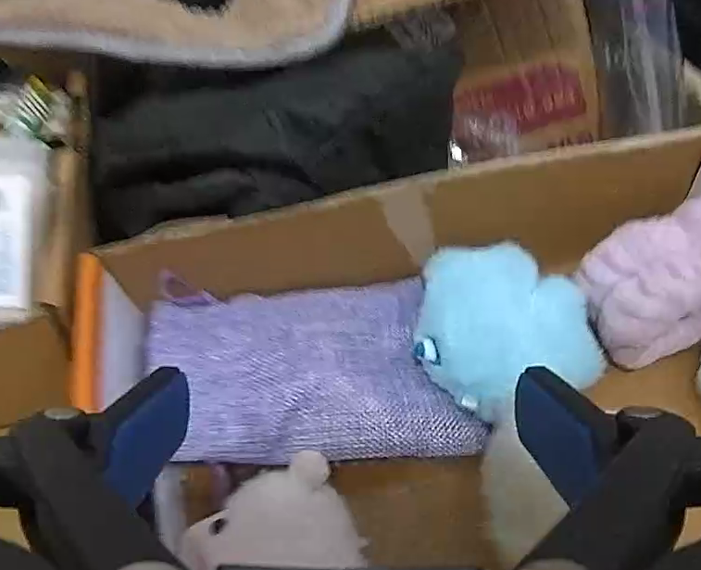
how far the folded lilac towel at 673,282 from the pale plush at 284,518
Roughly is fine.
20cm
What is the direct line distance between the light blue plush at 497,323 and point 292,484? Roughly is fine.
11cm
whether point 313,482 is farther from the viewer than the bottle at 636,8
no
